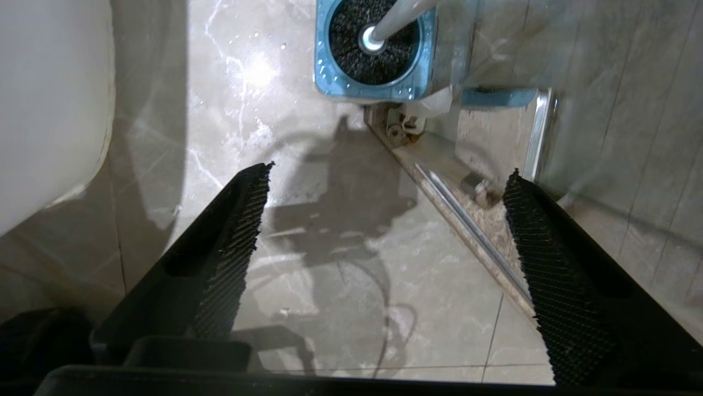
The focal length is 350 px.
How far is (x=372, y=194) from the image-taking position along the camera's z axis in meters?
0.527

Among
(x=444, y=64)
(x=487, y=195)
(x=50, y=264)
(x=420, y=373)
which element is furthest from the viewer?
(x=420, y=373)

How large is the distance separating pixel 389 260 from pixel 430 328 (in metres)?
0.152

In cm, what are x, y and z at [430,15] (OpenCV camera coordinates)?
(6.4, -14.9, 29.4)

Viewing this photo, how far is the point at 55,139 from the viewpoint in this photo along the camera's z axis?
1.222ft

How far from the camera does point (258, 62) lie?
45.7 cm

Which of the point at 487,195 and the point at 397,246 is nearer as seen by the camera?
the point at 487,195

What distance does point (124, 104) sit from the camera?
451 millimetres

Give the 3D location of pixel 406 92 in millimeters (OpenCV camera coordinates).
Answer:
(46, -91, 315)

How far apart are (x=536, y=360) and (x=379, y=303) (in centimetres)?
32.4

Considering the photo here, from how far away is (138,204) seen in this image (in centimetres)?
48.7

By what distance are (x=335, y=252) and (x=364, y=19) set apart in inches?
13.46

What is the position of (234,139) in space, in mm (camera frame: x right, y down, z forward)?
(-160, -77, 481)

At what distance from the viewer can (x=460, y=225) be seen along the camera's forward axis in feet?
1.702

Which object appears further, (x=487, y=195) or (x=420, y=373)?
(x=420, y=373)

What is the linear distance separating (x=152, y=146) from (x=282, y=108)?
179mm

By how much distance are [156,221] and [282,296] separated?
0.210 m

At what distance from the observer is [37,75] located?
332mm

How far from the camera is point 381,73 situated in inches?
12.17

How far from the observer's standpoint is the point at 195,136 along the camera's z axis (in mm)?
473

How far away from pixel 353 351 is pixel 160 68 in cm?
50.8

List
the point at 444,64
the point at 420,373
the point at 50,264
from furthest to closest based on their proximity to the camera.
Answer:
the point at 420,373 > the point at 50,264 > the point at 444,64

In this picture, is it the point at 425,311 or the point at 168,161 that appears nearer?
the point at 168,161
